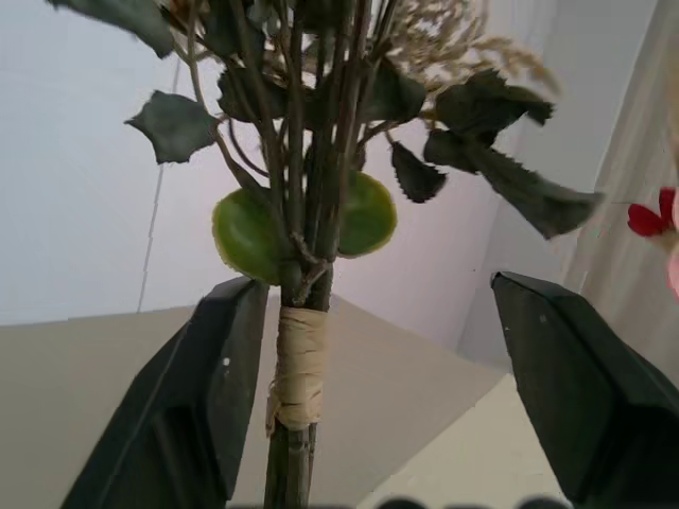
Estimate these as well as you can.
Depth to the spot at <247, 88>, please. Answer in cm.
9.5
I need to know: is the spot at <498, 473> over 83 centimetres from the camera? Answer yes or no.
No
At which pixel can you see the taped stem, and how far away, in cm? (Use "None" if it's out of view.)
<296, 367>, 9.8 centimetres
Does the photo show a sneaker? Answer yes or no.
No
